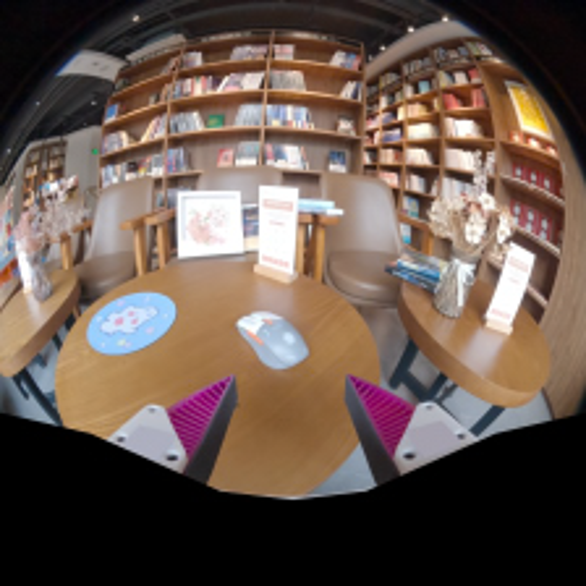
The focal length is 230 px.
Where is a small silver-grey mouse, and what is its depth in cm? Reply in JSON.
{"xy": [278, 344], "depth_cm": 30.3}
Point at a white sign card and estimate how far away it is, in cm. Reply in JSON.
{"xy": [278, 205], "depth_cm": 47.5}
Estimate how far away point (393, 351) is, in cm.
114.9
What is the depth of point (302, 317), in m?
0.415
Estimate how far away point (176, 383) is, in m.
0.256
